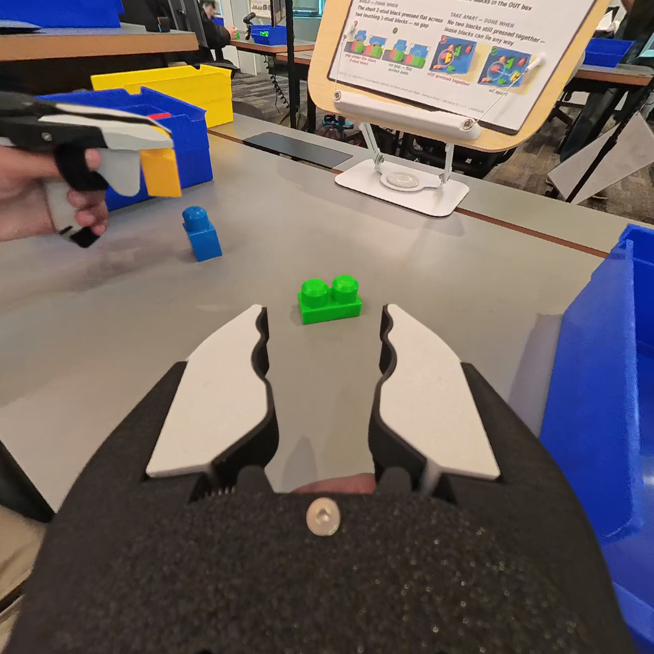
What's the depth to the spot at column 392, row 387? Round it.
0.08m

Please give distance of the spot at column 624, row 211 from the spot at column 75, row 306. Round it.
3.33m

Taking 0.8m as the threshold, is the spot at column 148, row 253 beyond it from the camera?
no

Depth-wise, the spot at column 98, row 497 or the spot at column 75, row 306: which comes first?
the spot at column 98, row 497

Tell me the distance between the spot at column 98, row 497 and the spot at column 148, row 253. Round it.
0.37m

Which of the spot at column 451, row 444 and the spot at column 624, row 211 is at the front, depth-wise?
the spot at column 451, row 444

What distance is the spot at column 11, row 168 from the camera at? Round it.
0.22m

